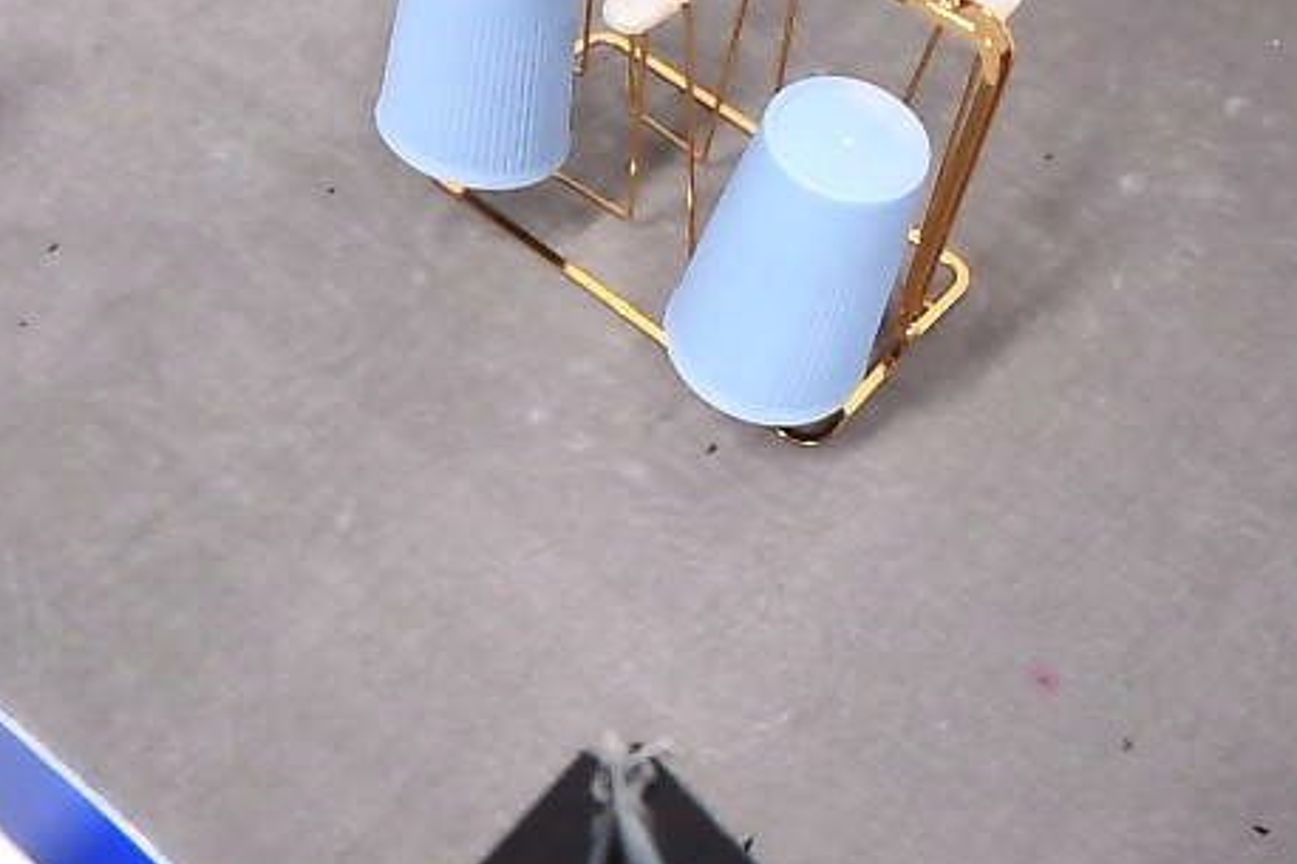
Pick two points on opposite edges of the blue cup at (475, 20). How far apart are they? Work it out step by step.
Physical size: about 6.4 cm
Edges: (396, 15), (577, 28)
Apparent size = sqrt((577 - 396)^2 + (28 - 15)^2) = 181 px
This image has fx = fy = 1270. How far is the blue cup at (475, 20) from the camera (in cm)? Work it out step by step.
Depth = focal length * physical size / apparent size = 1270 * 6.4 / 181 = 44.9 cm
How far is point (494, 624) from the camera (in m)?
0.483
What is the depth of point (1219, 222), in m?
0.594
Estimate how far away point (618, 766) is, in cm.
12.6
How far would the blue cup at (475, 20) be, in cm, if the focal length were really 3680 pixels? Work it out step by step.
Depth = focal length * physical size / apparent size = 3680 * 6.4 / 181 = 130.1 cm
